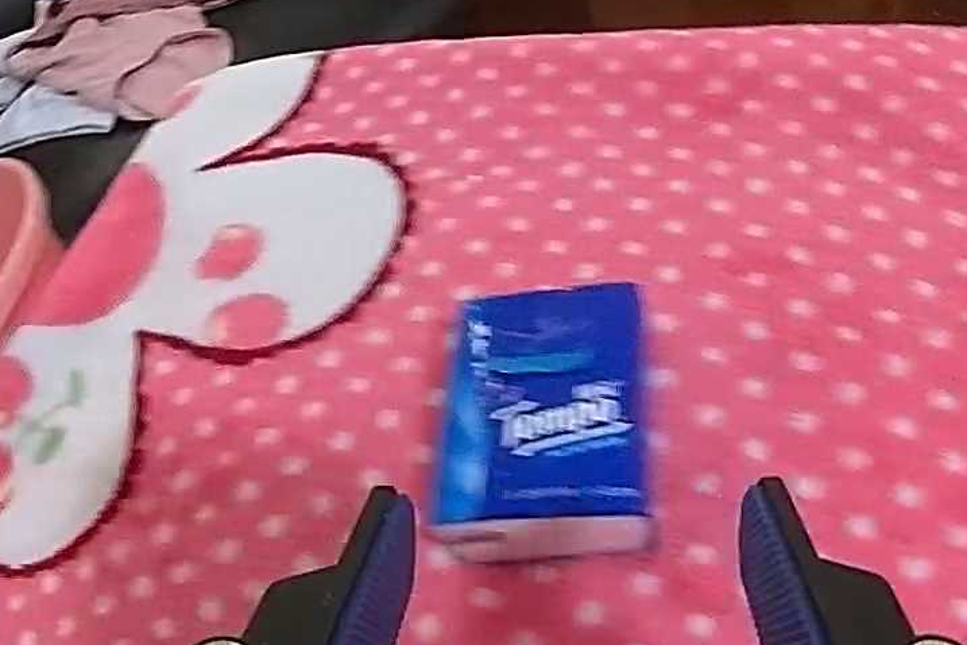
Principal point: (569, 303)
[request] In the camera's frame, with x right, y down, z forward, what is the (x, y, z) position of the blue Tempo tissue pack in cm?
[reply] (-0.7, 3.7, 20.5)
